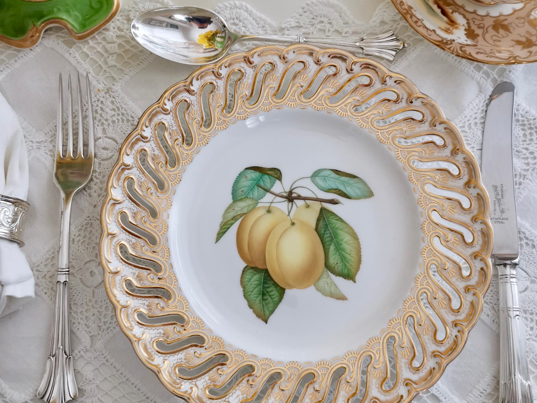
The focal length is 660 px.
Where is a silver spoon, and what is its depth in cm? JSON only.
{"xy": [218, 37], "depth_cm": 43.0}
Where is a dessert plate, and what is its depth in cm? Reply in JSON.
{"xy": [296, 241], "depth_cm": 40.5}
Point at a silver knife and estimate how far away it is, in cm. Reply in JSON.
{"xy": [506, 253], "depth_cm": 40.5}
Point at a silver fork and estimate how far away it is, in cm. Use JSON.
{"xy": [69, 185], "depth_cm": 41.2}
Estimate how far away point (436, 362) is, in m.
0.375
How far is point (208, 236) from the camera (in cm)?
40.7
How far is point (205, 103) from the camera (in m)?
0.414
